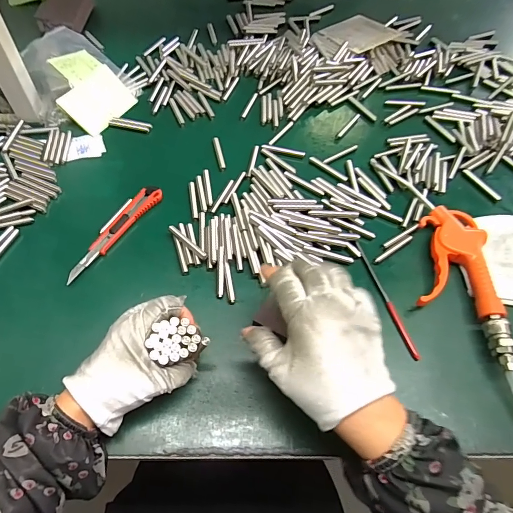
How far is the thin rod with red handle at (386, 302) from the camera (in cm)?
39.2
